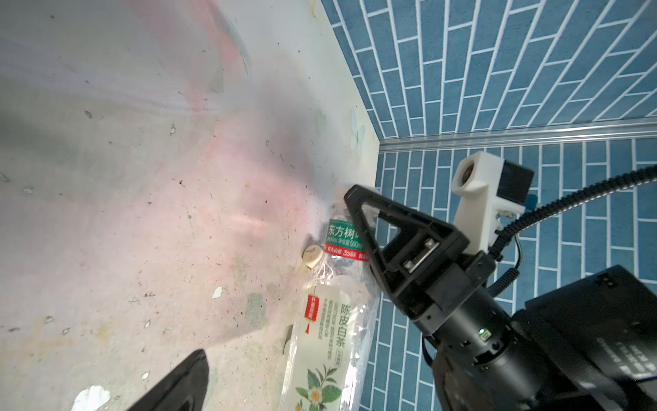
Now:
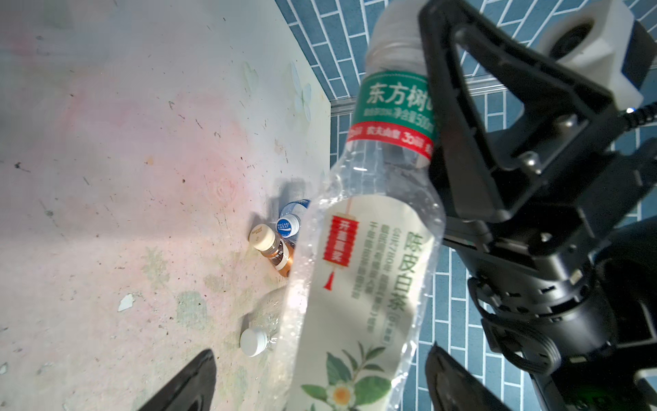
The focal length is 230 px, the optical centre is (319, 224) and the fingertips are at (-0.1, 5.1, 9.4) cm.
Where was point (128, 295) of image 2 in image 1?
[219, 287]
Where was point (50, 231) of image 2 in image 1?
[187, 229]
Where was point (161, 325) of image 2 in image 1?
[234, 317]
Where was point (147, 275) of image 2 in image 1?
[233, 274]
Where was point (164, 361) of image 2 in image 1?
[231, 349]
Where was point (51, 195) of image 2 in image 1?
[192, 204]
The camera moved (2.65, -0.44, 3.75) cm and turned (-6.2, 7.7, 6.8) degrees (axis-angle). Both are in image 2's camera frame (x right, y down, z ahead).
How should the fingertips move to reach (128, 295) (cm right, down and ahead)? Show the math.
In image 1: (219, 287)
Lens distortion: small
Corrected for the turn = (219, 287) rotated by (6.2, -7.7, -6.8) degrees = (190, 278)
Parallax in x = 190 − 128 = 62 px
Pixels from centre = 190 − 319 = -129 px
Depth = (focal length × move right − pixels from centre × move ahead) ÷ parallax = (230 × 2.65 − (-129) × 3.75) ÷ 62 = (609.5 − (-483.75)) ÷ 62 = 1093.25 ÷ 62 = 17.6 cm
Right of the camera ≈ -14.7 cm
Down from the camera ≈ 5.0 cm
From the fingertips = (right, down, depth) − fingertips = (-14.7, 5.0, 17.6) − (-0.1, 5.1, 9.4) = (-14.6, -0.1, 8.2) cm
Between the fingers? no
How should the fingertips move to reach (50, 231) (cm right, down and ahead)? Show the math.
In image 1: (187, 229)
Lens distortion: small
Corrected for the turn = (187, 229) rotated by (6.2, -7.7, -6.8) degrees = (142, 222)
Parallax in x = 142 − 50 = 92 px
Pixels from centre = 142 − 319 = -177 px
Depth = (focal length × move right − pixels from centre × move ahead) ÷ parallax = (230 × 2.65 − (-177) × 3.75) ÷ 92 = (609.5 − (-663.75)) ÷ 92 = 1273.25 ÷ 92 = 13.8 cm
Right of the camera = (x − centre x) × depth ÷ focal length = (50 − 319) × 13.8 ÷ 230 = -16.1 cm
Down from the camera = (y − centre y) × depth ÷ focal length = (231 − 224) × 13.8 ÷ 230 = 0.4 cm
From the fingertips = (right, down, depth) − fingertips = (-16.1, 0.4, 13.8) − (-0.1, 5.1, 9.4) = (-16.0, -4.7, 4.4) cm
Between the fingers? no
